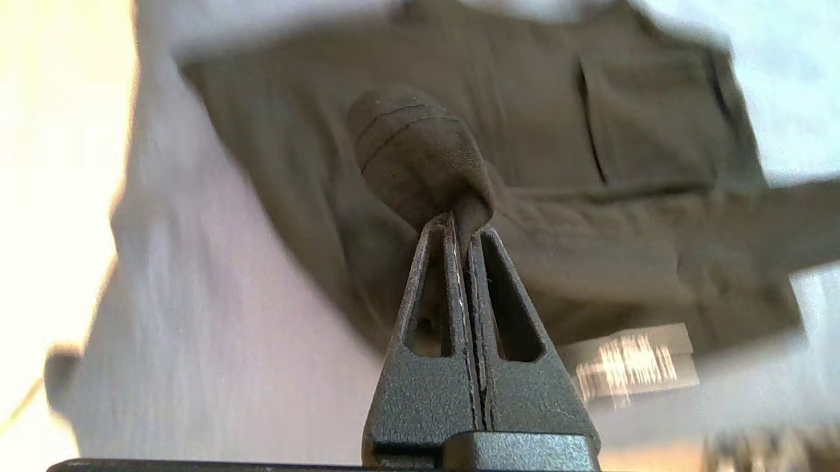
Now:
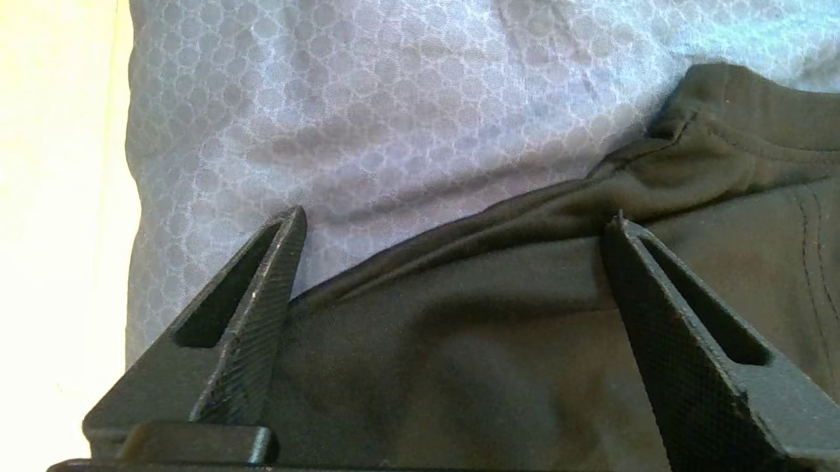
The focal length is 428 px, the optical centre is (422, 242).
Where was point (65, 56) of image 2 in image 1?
out of view
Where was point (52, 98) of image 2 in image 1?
out of view
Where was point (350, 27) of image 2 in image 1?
out of view
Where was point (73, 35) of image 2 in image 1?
out of view
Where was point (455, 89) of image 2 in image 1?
out of view
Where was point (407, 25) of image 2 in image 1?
out of view
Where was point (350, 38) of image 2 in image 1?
out of view
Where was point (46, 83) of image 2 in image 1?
out of view
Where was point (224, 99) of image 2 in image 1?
out of view
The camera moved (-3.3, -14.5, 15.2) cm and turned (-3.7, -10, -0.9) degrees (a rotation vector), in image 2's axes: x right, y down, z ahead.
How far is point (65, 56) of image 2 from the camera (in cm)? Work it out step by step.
Match in image 1: out of view, so can't triangulate
Depth by eye ≈ 64.5 cm
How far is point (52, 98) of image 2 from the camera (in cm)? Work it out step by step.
Match in image 1: out of view, so can't triangulate
Depth by eye ≈ 63.8 cm
